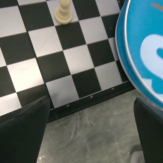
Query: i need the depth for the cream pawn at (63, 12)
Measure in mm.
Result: 181mm
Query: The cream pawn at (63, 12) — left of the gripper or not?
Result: yes
